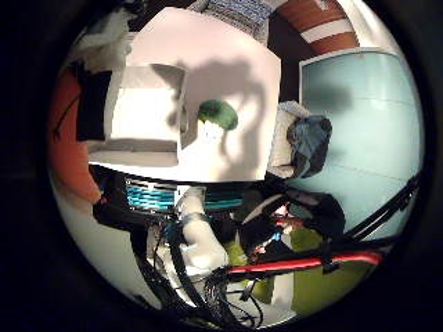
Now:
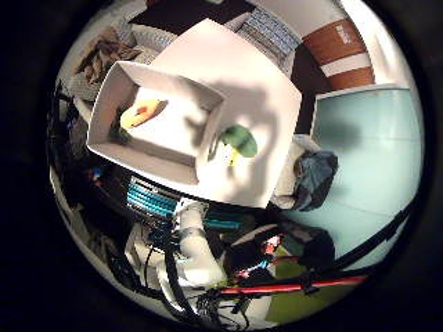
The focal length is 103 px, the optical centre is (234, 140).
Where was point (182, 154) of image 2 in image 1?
[160, 141]
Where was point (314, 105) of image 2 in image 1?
[299, 72]
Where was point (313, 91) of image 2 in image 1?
[295, 58]
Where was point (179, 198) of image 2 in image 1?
[174, 187]
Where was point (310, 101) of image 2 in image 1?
[294, 68]
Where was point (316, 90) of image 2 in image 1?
[298, 57]
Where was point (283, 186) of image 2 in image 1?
[278, 155]
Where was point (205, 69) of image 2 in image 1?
[169, 53]
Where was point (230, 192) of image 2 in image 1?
[221, 170]
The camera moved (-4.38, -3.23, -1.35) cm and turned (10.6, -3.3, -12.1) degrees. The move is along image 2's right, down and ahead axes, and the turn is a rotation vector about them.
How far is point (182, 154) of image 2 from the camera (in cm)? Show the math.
In image 1: (160, 141)
Lens distortion: too large to triangulate
Depth: about 33.6 cm
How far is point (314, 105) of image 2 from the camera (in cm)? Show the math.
In image 1: (299, 72)
Lens distortion: too large to triangulate
Depth: about 227.8 cm
